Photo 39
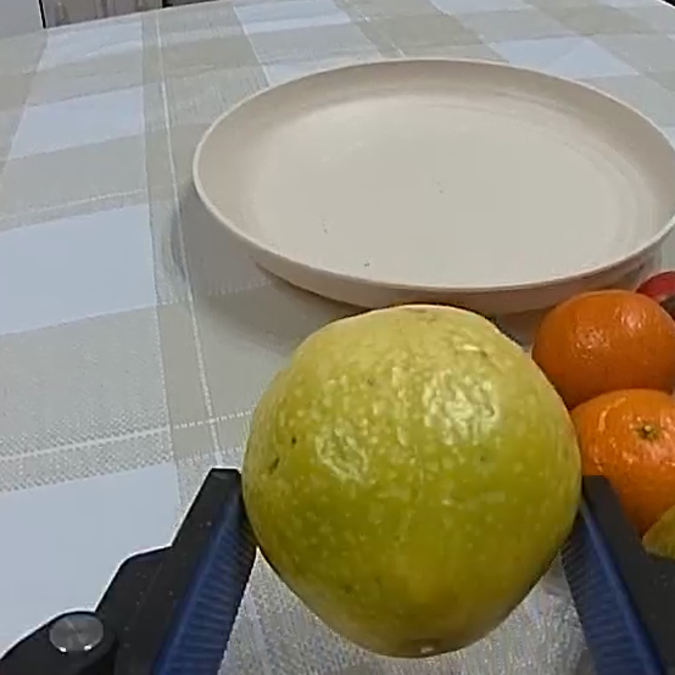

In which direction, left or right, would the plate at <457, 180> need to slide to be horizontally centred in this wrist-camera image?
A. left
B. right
A
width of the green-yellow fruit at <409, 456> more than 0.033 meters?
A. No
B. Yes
B
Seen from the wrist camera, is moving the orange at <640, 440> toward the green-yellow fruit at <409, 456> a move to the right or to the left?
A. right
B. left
B
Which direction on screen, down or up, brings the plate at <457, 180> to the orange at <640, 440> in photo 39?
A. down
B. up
A
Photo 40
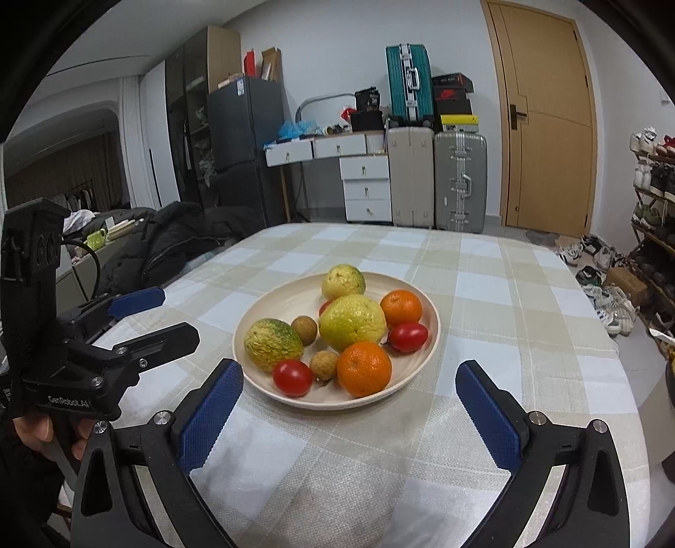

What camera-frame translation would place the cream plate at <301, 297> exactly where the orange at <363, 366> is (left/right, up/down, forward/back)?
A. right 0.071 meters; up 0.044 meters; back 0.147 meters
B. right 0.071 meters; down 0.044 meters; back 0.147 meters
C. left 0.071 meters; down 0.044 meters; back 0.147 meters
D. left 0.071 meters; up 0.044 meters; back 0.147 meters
B
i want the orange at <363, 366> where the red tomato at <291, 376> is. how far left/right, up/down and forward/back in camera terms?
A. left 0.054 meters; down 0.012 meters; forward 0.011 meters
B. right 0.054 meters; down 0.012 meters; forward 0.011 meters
A
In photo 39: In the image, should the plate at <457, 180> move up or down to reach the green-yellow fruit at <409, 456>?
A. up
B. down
B
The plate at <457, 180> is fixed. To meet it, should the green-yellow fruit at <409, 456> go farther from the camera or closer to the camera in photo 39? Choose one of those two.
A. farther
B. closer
A
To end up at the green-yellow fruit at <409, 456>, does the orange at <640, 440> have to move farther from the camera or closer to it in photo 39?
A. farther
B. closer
B
